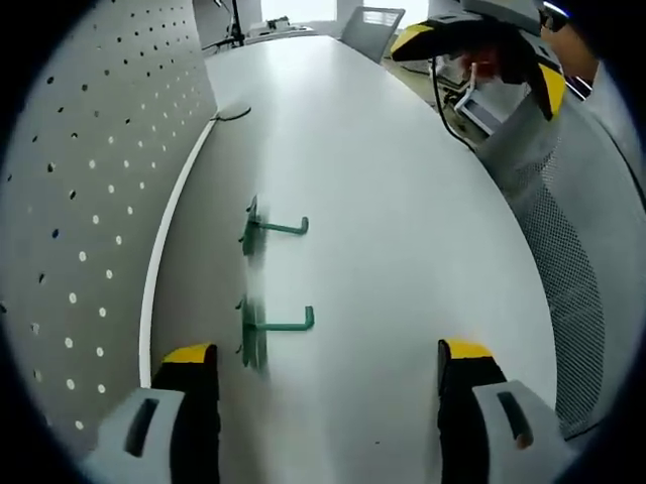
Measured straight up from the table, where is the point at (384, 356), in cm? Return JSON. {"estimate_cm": 0.0}
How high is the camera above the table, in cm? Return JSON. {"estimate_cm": 13.1}
